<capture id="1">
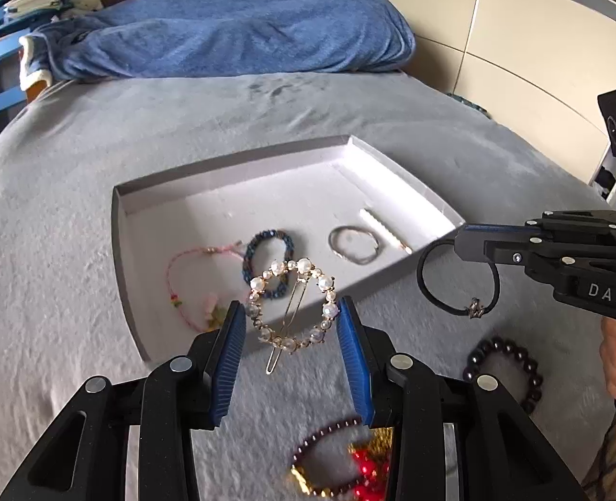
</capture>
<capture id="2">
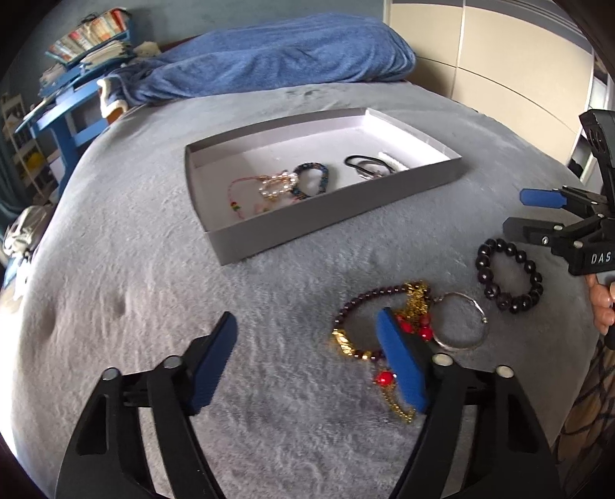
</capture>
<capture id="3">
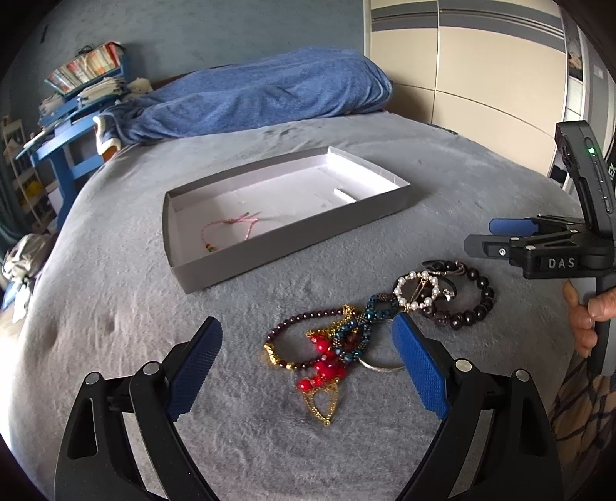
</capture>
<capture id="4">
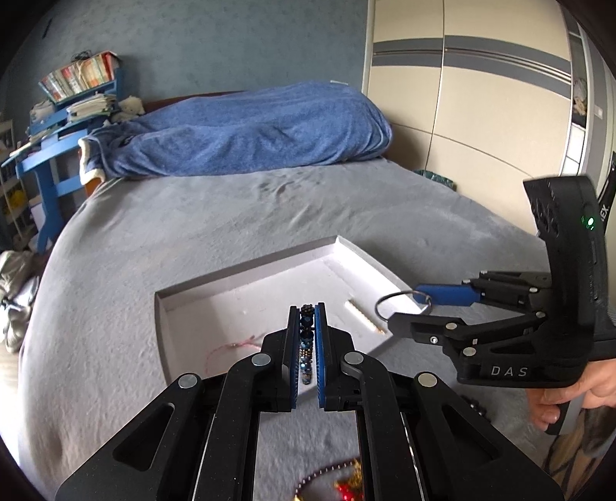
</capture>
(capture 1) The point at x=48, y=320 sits 6.3 inches from the camera.
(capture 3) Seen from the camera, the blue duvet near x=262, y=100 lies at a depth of 32.5 inches.
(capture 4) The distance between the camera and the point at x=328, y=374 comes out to 2.8 inches.
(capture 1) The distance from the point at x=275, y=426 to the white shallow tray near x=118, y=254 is 6.3 inches.
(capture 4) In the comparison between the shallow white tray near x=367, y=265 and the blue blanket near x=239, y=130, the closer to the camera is the shallow white tray.
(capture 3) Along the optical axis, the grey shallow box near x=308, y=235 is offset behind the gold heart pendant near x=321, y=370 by 3.5 inches.
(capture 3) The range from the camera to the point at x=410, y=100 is 54.0 inches.
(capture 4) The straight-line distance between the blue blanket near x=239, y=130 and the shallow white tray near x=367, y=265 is 30.8 inches.
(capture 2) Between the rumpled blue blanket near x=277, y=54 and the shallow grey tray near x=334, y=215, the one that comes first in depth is the shallow grey tray.
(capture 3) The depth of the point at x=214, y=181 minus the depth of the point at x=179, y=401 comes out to 10.5 inches.
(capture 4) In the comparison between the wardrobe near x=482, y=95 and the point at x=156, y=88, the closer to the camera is the wardrobe near x=482, y=95.
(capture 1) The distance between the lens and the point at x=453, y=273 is 10.2 inches.
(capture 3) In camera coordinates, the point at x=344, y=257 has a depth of 9.1 inches.
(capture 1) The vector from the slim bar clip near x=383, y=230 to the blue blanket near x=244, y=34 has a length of 32.3 inches.
